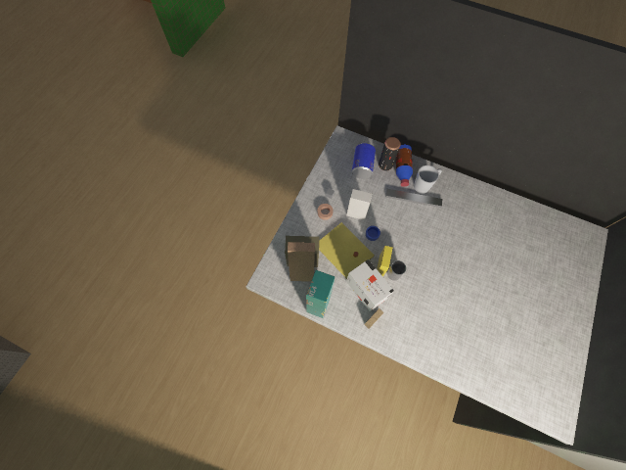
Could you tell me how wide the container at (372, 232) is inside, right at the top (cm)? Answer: roughly 3.9 centimeters
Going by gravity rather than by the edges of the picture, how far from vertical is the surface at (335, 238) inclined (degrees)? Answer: roughly 90°
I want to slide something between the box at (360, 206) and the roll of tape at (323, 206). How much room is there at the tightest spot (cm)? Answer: roughly 4.9 centimeters
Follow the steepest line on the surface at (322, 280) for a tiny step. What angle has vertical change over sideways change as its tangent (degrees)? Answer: roughly 0°
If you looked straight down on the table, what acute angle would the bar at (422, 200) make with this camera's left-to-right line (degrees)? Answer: roughly 12°
